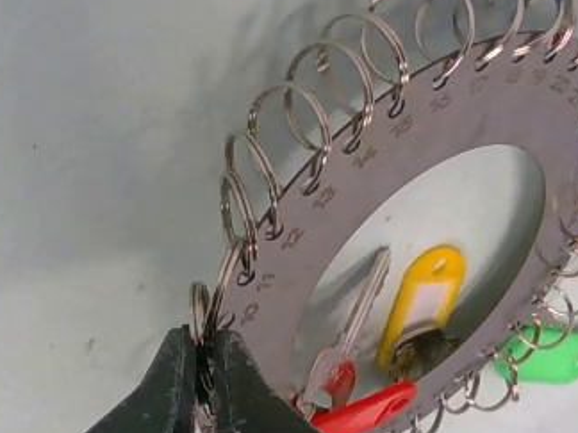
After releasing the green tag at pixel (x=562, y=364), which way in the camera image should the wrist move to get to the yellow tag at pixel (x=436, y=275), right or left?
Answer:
left
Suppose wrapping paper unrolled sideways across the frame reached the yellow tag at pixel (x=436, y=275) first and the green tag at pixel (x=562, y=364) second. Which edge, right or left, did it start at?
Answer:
left
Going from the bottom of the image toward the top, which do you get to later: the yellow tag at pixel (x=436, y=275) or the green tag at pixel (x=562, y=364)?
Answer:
the yellow tag
